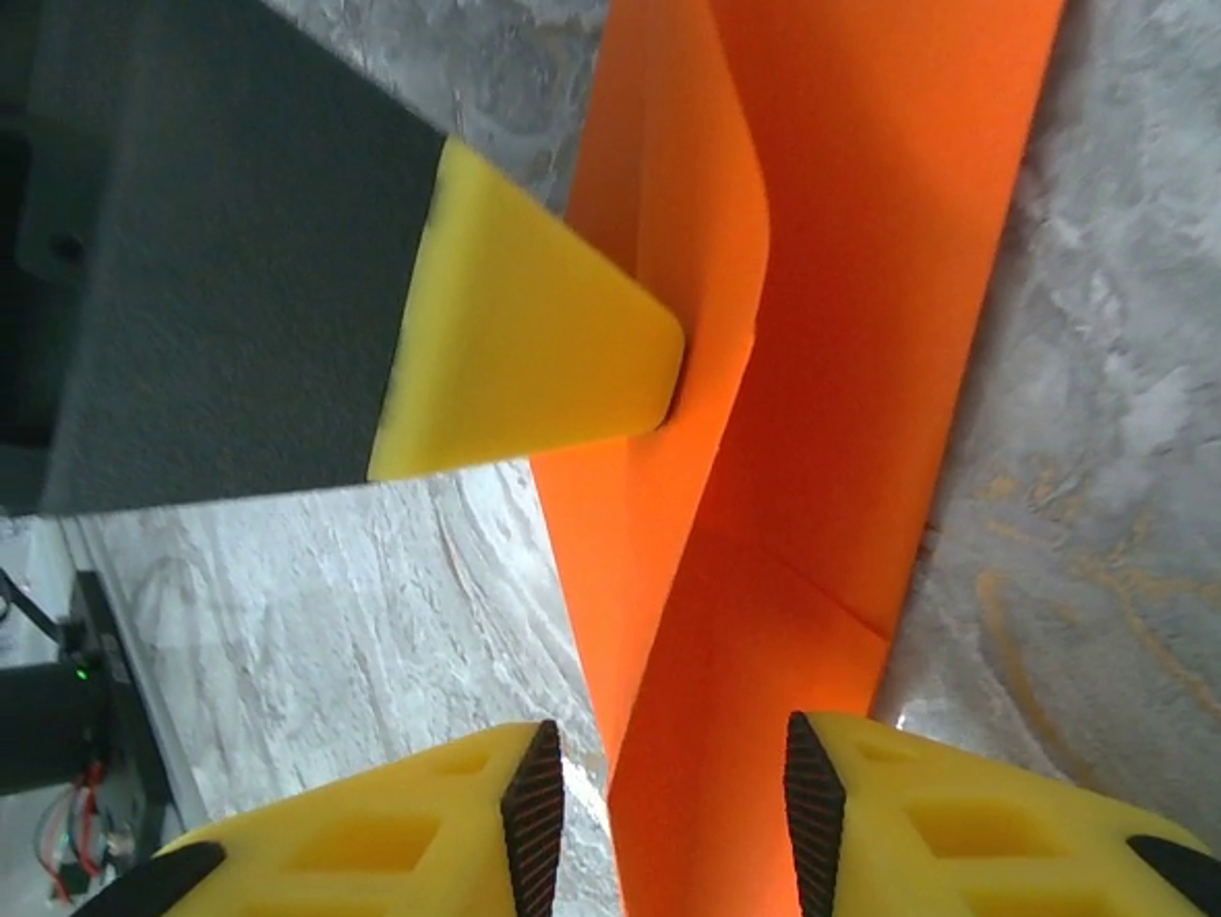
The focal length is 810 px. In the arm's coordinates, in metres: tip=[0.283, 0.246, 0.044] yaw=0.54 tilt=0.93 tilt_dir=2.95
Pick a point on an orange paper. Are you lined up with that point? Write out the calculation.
Orange paper: pixel (812, 116)
Spot straight below the gripper: (818, 714)
Offset right in the image ≈ 0.006 m
Offset up in the image ≈ 0.085 m
Image right, in the arm's axes = (cos(yaw), sin(yaw)) = (cos(0.54), sin(0.54)) = (0.858, 0.514)
Image up, in the arm's axes = (-sin(yaw), cos(yaw)) = (-0.514, 0.858)
Move = offset right · image right + offset up · image up = 0.006 · (0.858, 0.514) + 0.085 · (-0.514, 0.858) = (-0.039, 0.076) m
Target = tip + move = (0.283, 0.246) + (-0.039, 0.076) = (0.244, 0.322) m
Distance to move = √((-0.039)² + 0.076²) = 0.085 m
Lined up (within 0.02 m)? 0.085 ≥ 0.02, so no
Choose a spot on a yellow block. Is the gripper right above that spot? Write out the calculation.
Yellow block: pixel (534, 348)
Spot straight below the gripper: (818, 714)
Offset right in the image ≈ -0.004 m
Offset up in the image ≈ 0.046 m
Image right, in the arm's axes = (cos(yaw), sin(yaw)) = (cos(0.54), sin(0.54)) = (0.858, 0.514)
Image up, in the arm's axes = (-sin(yaw), cos(yaw)) = (-0.514, 0.858)
Move = offset right · image right + offset up · image up = -0.004 · (0.858, 0.514) + 0.046 · (-0.514, 0.858) = (-0.027, 0.037) m
Target = tip + move = (0.283, 0.246) + (-0.027, 0.037) = (0.256, 0.283) m
Distance to move = √((-0.027)² + 0.037²) = 0.046 m
Lined up (within 0.02 m)? 0.046 ≥ 0.02, so no
